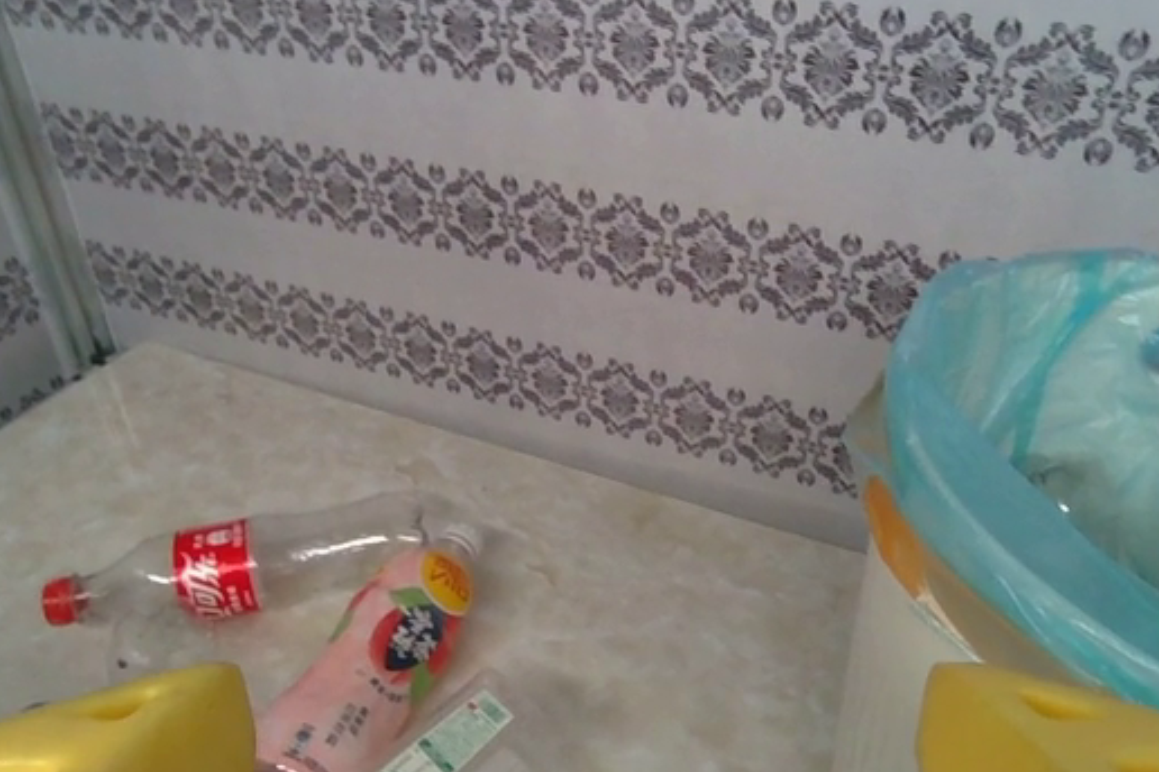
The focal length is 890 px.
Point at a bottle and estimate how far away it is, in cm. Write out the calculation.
Position in the image: (250, 564)
Endpoints: (41, 602), (423, 533)
Size in pixels = sqrt((423 - 41)**2 + (602 - 533)**2) = 388 px
Actual size ~ 24.1 cm
Depth = focal length * actual size / size in pixels = 890 * 24.1 / 388 = 55.3 cm
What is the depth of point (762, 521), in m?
0.693
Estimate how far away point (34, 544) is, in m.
0.651
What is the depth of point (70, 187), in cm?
81.2
